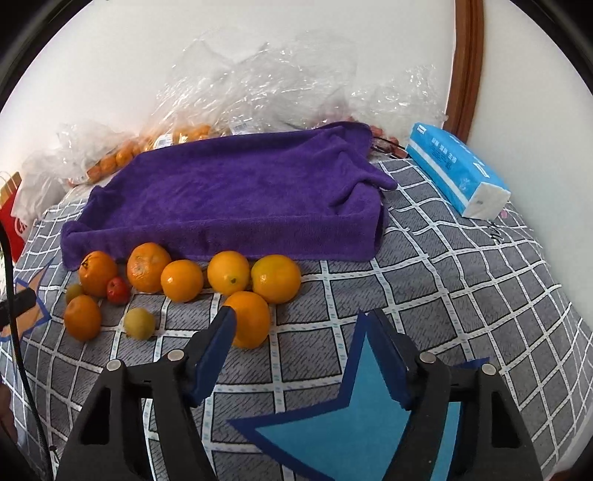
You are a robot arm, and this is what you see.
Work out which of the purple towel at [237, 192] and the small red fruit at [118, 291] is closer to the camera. The small red fruit is closer.
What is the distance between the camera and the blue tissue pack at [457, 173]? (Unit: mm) I'd estimate 212 mm.
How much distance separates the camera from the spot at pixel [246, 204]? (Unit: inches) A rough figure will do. 9 in from the camera.
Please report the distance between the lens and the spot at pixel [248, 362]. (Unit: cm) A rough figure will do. That's 13 cm.
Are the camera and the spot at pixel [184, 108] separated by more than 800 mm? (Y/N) N
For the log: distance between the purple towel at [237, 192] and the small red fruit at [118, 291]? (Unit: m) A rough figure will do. That's roughly 0.16 m.
